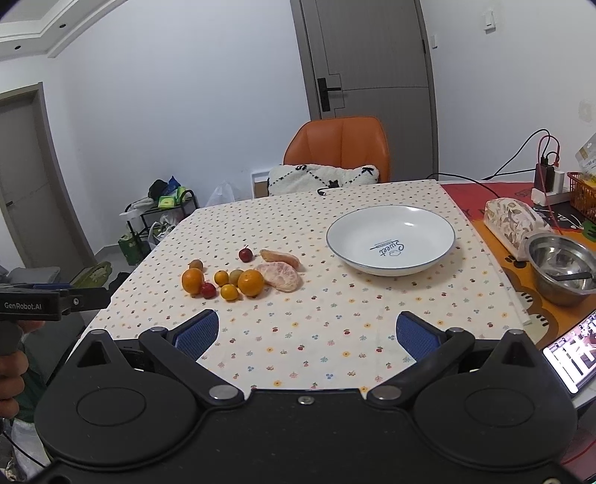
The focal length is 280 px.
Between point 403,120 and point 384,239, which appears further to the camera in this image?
point 403,120

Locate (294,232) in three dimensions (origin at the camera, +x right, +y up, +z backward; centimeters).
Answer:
(-2.3, 2.6, -56.2)

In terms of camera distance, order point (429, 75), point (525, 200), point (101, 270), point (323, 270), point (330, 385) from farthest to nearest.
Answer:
point (101, 270), point (429, 75), point (525, 200), point (323, 270), point (330, 385)

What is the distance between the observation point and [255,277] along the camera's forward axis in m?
0.396

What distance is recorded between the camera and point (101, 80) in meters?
1.601

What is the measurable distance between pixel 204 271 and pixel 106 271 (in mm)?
2391

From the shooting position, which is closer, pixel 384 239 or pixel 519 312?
pixel 519 312

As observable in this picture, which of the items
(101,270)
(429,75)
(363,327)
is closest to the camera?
(363,327)

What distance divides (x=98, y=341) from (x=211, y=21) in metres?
2.210

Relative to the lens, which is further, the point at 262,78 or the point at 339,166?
the point at 262,78

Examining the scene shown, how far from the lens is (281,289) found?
40.1cm

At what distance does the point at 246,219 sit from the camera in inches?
26.42

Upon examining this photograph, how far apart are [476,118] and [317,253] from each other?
126.7 centimetres

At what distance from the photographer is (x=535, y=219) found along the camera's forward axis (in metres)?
0.334

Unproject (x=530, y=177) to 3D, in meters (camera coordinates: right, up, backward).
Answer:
(0.858, 0.263, -0.780)

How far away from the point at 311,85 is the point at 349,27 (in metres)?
0.511

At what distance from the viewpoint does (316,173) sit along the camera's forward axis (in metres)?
1.097

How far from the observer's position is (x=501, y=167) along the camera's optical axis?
98.5 cm

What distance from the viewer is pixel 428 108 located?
1651mm

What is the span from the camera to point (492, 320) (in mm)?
275

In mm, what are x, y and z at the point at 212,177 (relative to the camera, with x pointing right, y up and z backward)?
(-731, 530, -2038)

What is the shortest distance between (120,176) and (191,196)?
0.820 metres

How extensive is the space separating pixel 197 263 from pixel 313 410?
0.473 metres
